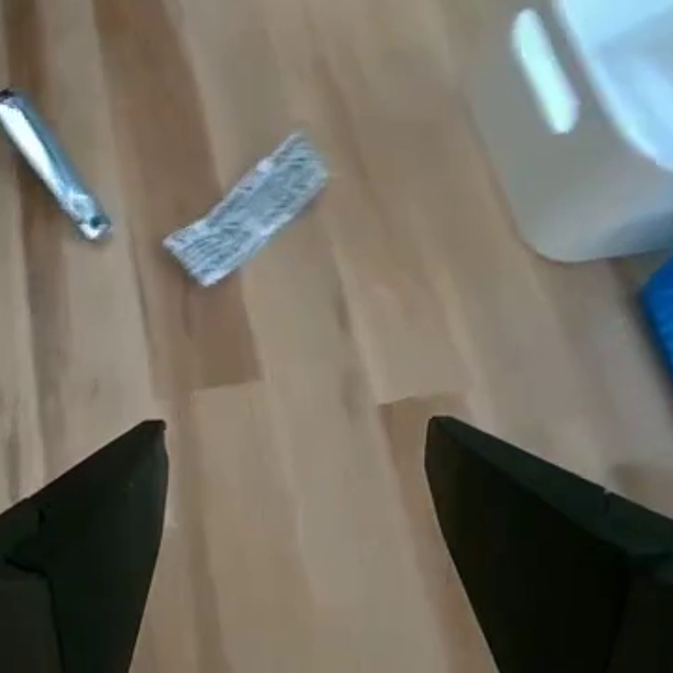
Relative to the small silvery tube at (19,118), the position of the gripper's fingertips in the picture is lower.
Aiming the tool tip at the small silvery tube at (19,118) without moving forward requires 0.111 m to the left and 0.052 m up.
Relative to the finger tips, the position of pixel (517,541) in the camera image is lower.
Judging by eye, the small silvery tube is 0.260 m from the camera.
